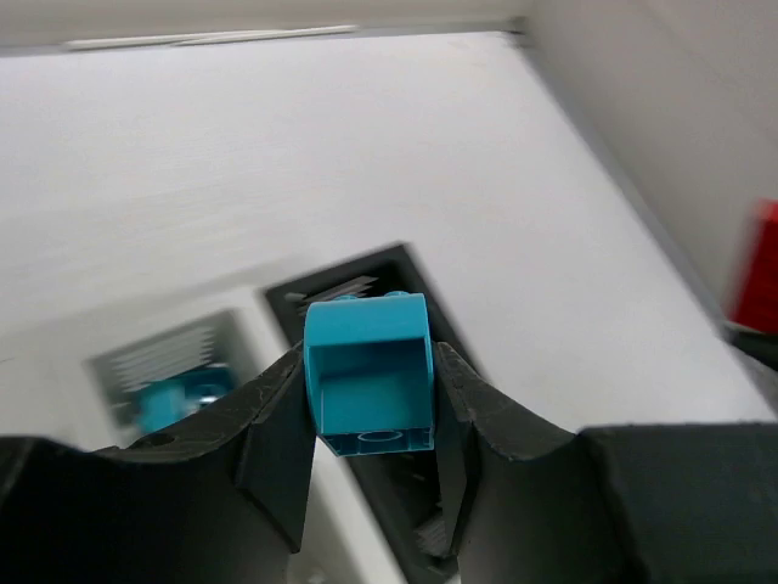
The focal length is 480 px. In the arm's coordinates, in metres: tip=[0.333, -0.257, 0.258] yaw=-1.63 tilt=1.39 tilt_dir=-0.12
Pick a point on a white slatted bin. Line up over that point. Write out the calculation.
White slatted bin: at (231, 335)
Where the gripper would land: (373, 350)
Offset right in the picture ≈ -0.043 m
Offset up in the picture ≈ 0.062 m
Picture right, in the arm's axes = (cos(yaw), sin(yaw)) = (cos(-1.63), sin(-1.63)) = (-0.059, -0.998)
Picture up, in the arm's axes = (-sin(yaw), cos(yaw)) = (0.998, -0.059)
Move = offset right × picture right + offset up × picture up = -0.043 × (-0.059, -0.998) + 0.062 × (0.998, -0.059) = (0.064, 0.039) m
Goal = tip + move = (0.333, -0.257) + (0.064, 0.039) = (0.397, -0.218) m
Length of the move = √(0.064² + 0.039²) = 0.075 m
Lined up to begin with (within 0.02 m)? 0.075 ≥ 0.02, so no
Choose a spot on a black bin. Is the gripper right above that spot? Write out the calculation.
Black bin: at (353, 274)
Where the gripper would land: (373, 350)
Offset right in the picture ≈ 0.022 m (measured parallel to the ground, though from here the point appears left of the landing spot)
Offset up in the picture ≈ 0.093 m
Picture right, in the arm's axes = (cos(yaw), sin(yaw)) = (cos(-1.63), sin(-1.63)) = (-0.059, -0.998)
Picture up, in the arm's axes = (-sin(yaw), cos(yaw)) = (0.998, -0.059)
Move = offset right × picture right + offset up × picture up = 0.022 × (-0.059, -0.998) + 0.093 × (0.998, -0.059) = (0.092, -0.027) m
Goal = tip + move = (0.333, -0.257) + (0.092, -0.027) = (0.425, -0.284) m
Length of the move = √(0.092² + (-0.027)²) = 0.096 m
Lined up (within 0.02 m)? 0.096 ≥ 0.02, so no
